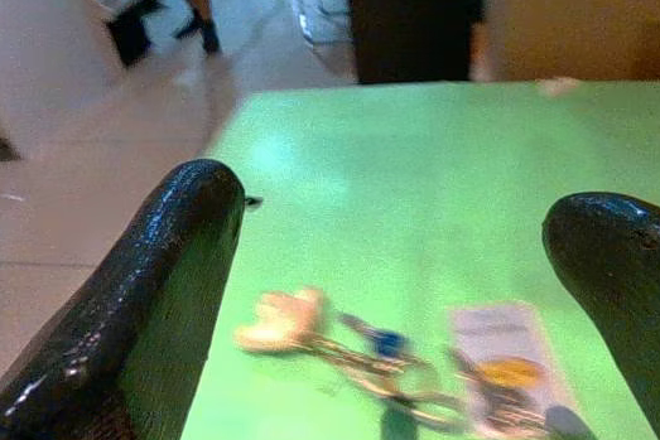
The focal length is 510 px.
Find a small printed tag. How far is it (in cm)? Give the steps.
Pixel: (502, 352)
Edges: (466, 383), (551, 359)
Span in pixels = √((551 - 466)² + (383 - 359)²) = 88 px
Real span ≈ 4.7 cm
Distance from the camera = focal length × real span / span in pixels = 510 × 4.7 / 88 = 27.2 cm
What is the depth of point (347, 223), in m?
0.374
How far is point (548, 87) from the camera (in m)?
0.520
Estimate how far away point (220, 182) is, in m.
0.092
